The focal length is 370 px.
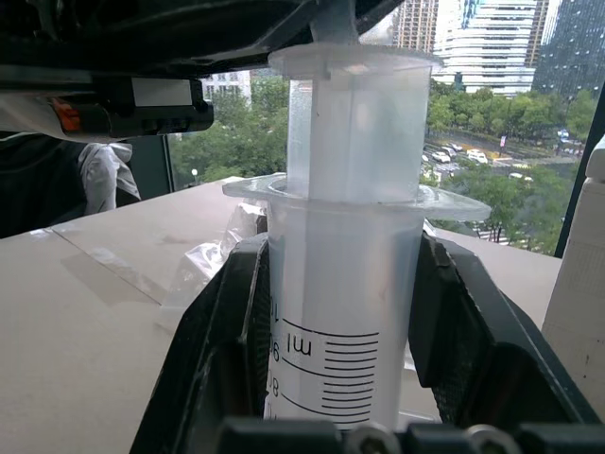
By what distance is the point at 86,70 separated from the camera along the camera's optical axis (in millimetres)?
80

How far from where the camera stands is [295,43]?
74 mm

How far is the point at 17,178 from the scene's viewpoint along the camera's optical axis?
822 millimetres

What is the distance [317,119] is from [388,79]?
0.051 feet

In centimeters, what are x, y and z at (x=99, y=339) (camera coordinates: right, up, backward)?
(-16.5, -9.4, -30.9)

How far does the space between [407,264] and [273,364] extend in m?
0.040

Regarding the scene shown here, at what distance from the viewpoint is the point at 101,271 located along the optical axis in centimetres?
41.5

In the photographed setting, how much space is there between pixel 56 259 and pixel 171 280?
0.568 ft

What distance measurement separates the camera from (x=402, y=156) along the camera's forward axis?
0.253ft

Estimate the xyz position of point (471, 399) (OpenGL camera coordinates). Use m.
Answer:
(0.030, -0.030, -0.064)

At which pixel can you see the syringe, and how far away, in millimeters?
(348,283), 79 millimeters

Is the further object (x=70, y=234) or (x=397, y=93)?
(x=70, y=234)

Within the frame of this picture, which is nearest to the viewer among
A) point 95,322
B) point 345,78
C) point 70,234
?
point 345,78

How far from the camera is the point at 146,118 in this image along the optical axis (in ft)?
0.320

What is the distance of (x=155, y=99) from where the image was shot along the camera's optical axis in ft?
0.318

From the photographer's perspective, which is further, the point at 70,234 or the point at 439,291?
the point at 70,234

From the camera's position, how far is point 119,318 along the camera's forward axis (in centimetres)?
33.5
